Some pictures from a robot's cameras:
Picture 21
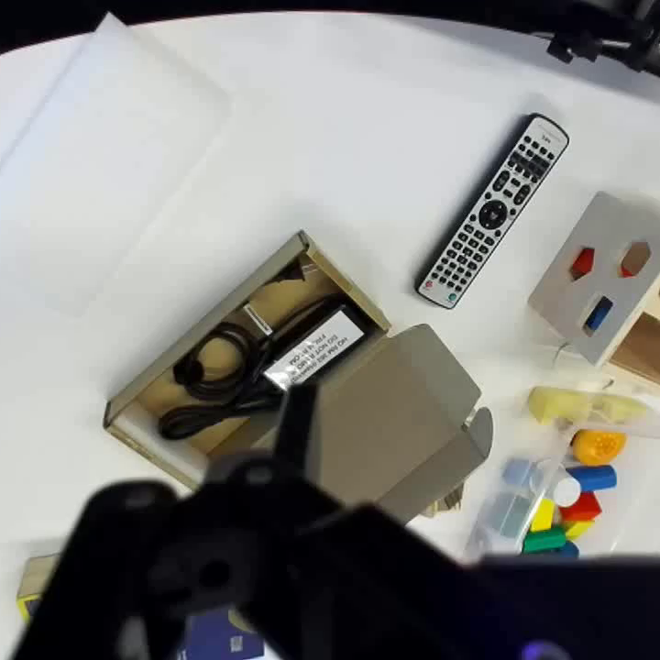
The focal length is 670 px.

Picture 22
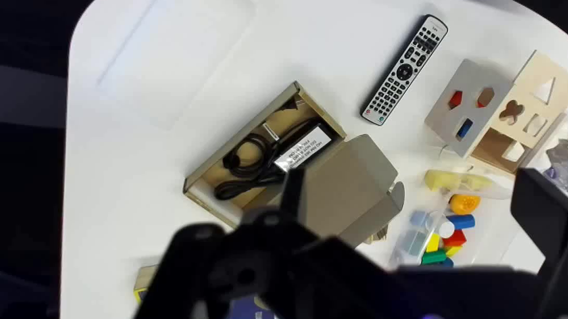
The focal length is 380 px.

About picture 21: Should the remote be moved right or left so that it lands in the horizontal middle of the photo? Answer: left
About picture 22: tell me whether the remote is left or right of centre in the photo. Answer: right
